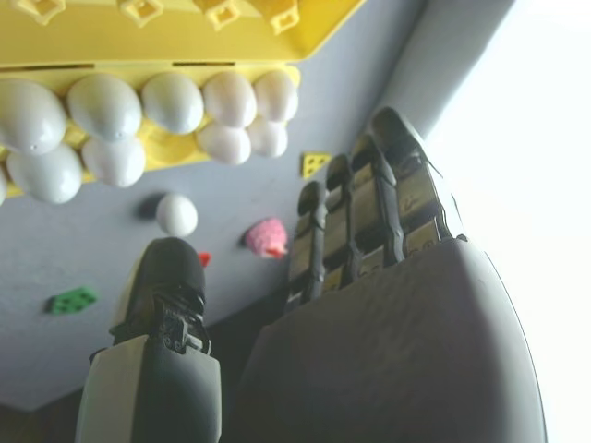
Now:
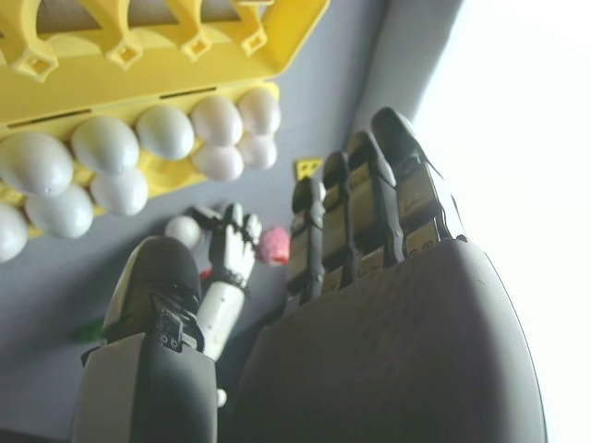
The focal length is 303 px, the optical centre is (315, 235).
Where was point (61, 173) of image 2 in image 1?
[51, 131]
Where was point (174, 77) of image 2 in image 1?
[192, 44]
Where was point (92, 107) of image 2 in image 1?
[96, 63]
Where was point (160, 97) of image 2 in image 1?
[172, 63]
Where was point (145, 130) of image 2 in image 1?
[151, 97]
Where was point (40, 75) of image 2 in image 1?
[42, 16]
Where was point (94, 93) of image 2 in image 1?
[101, 48]
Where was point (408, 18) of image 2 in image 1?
[443, 24]
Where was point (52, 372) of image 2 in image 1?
[18, 338]
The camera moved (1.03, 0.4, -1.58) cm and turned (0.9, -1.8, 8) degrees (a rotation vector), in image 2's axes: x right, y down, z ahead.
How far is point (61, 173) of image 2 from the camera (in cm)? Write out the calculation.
Same point in image 1: (51, 131)
Lens distortion: small
Corrected for the turn = (51, 131) rotated by (-0.9, 1.8, -8) degrees = (57, 175)
Shift in x = 57 - 61 = -4 px, too small to triangulate
Estimated depth ≈ 19.4 cm
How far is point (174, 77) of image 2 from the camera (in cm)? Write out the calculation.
Same point in image 1: (192, 44)
Lens distortion: small
Corrected for the turn = (192, 44) rotated by (-0.9, 1.8, -8) degrees = (180, 71)
Shift in x = 180 - 174 = 6 px, too small to triangulate
Estimated depth ≈ 22.6 cm
